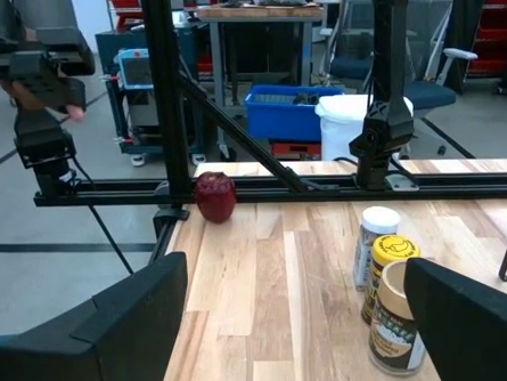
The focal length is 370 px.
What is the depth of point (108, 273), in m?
1.69
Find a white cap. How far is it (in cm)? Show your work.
Pixel: (382, 218)
Edges: (362, 220), (400, 220)
Apparent size = 400 - 362 = 38 px
Real size ≈ 4.5 cm
Depth = focal length × real size / apparent size = 370 × 4.5 / 38 = 43.8 cm
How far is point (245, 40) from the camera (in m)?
3.16
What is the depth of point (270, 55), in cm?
319.2
